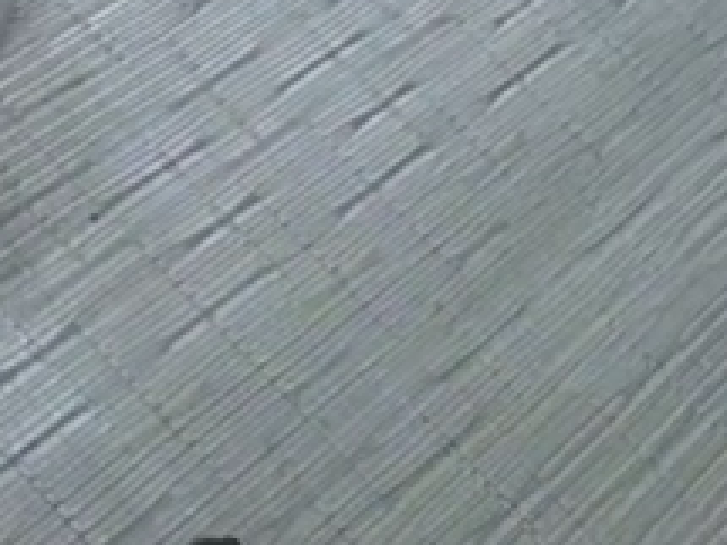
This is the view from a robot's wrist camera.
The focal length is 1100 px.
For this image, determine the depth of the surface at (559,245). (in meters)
0.305 m, roughly.
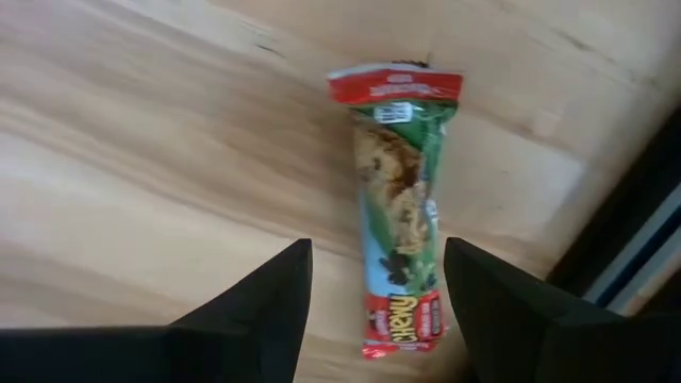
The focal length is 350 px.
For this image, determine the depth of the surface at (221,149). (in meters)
0.141 m, roughly.
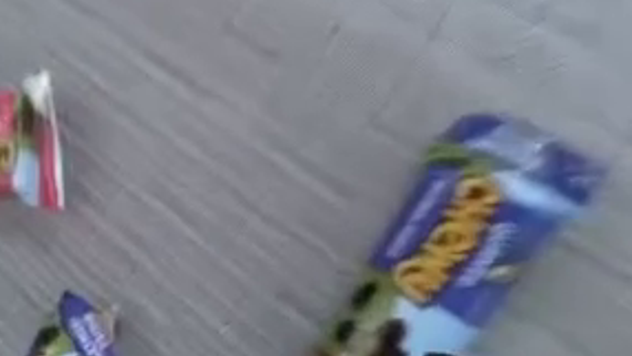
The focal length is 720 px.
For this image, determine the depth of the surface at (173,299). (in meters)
0.211 m, roughly.
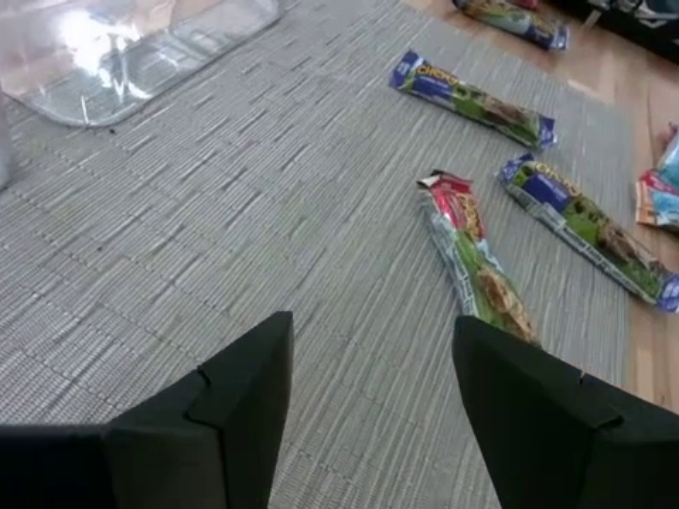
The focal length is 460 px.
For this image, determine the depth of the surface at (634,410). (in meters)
0.063 m, roughly.
